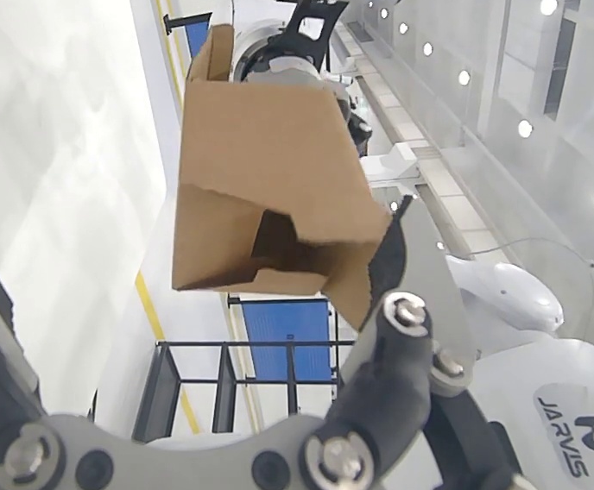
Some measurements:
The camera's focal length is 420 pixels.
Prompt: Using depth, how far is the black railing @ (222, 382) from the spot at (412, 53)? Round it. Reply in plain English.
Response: Looks like 6.4 m.

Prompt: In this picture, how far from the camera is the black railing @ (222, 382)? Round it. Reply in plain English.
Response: Depth: 2.2 m.

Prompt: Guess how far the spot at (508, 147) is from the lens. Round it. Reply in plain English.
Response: Roughly 5.6 m.

